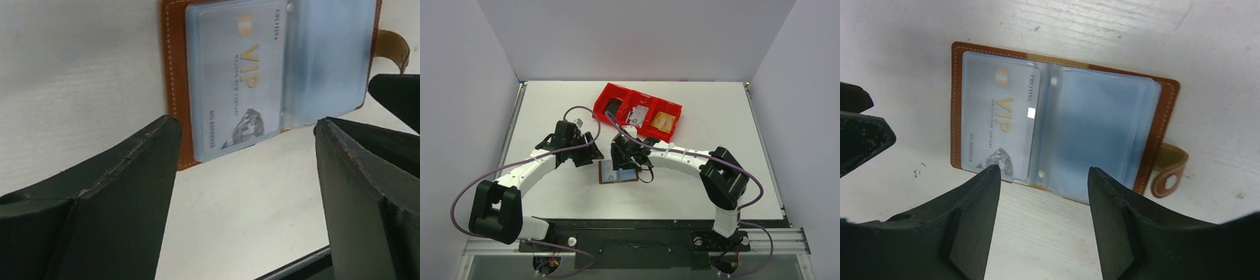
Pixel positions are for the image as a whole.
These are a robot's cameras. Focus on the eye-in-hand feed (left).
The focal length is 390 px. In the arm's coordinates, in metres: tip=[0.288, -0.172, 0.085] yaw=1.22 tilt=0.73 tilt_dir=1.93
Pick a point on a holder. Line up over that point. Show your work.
Holder: at (175, 40)
Spot straight below the gripper: (171, 63)
Error right in the picture ≈ 0.003 m
Error up in the picture ≈ 0.012 m
Picture right, in the arm's axes = (cos(yaw), sin(yaw)) = (cos(1.22), sin(1.22)) = (0.344, 0.939)
Picture up, in the arm's axes = (-sin(yaw), cos(yaw)) = (-0.939, 0.344)
Move = error right × picture right + error up × picture up = 0.003 × (0.344, 0.939) + 0.012 × (-0.939, 0.344) = (-0.010, 0.007) m
New position = tip + move = (0.288, -0.172) + (-0.010, 0.007) = (0.278, -0.165) m
Distance to move = √((-0.010)² + 0.007²) = 0.012 m
Lined up before the move (within 0.02 m)? 0.012 < 0.02, so yes
